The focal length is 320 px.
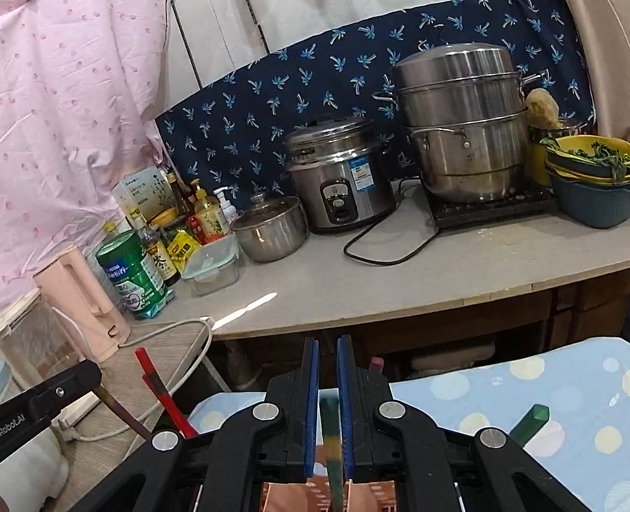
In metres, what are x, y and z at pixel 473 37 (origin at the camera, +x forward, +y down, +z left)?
(0.703, -0.645, -0.451)

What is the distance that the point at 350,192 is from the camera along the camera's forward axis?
0.733 metres

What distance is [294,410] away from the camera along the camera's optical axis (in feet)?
0.262

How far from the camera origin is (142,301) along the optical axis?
72.1 centimetres

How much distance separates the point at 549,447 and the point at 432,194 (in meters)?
0.578

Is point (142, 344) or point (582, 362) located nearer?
point (582, 362)

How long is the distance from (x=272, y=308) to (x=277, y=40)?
0.890 m

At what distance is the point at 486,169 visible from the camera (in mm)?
558

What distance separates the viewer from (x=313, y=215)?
0.801m

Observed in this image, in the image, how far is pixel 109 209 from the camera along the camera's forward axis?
86.3 cm

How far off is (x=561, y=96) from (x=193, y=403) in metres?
1.190

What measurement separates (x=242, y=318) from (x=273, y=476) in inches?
22.26

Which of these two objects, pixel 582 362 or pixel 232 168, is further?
pixel 232 168

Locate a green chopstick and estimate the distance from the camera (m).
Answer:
(333, 445), 0.109 m

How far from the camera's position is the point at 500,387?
12.72 inches

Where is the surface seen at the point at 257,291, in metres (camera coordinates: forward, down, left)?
(0.683, 0.075, 0.124)

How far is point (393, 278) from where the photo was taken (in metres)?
0.561

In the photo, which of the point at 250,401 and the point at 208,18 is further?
the point at 208,18
